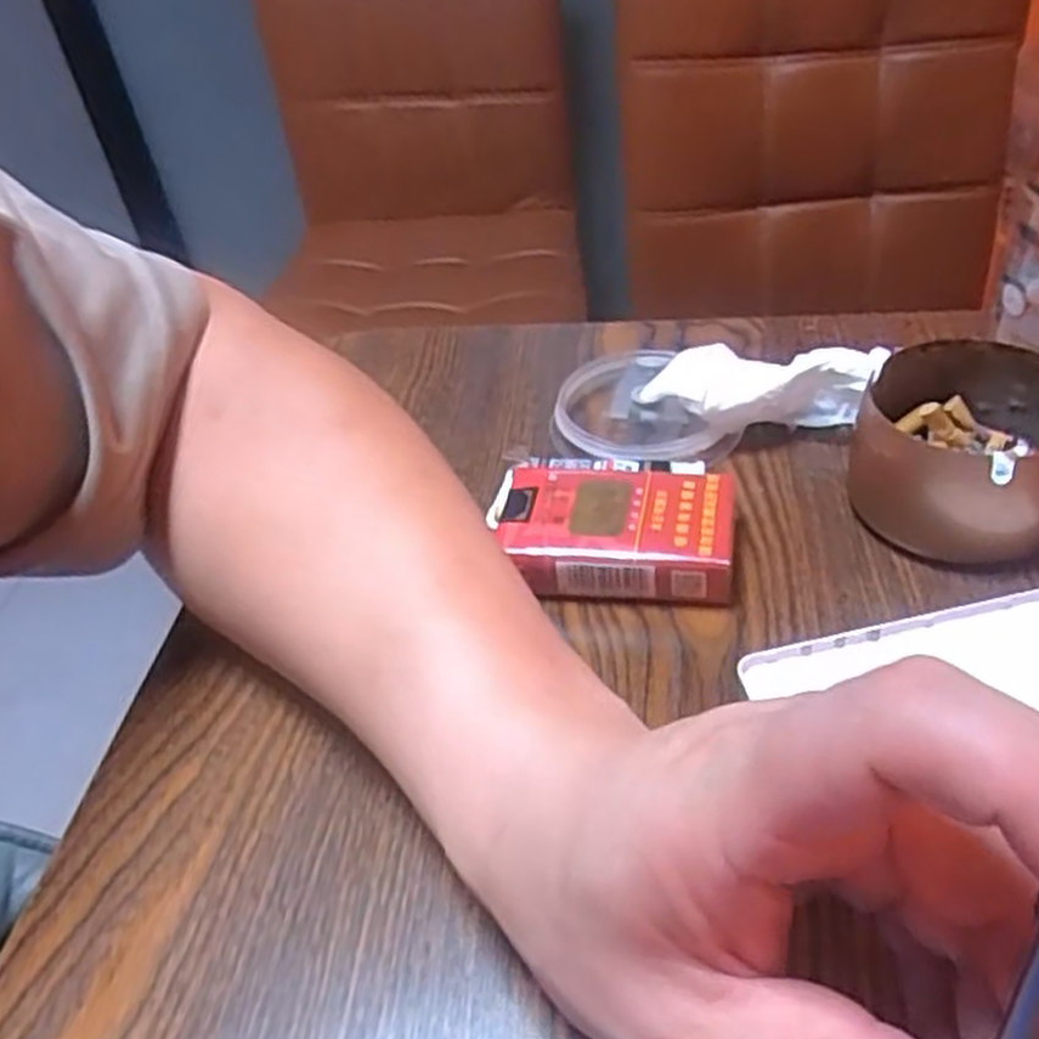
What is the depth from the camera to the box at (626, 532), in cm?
36.0
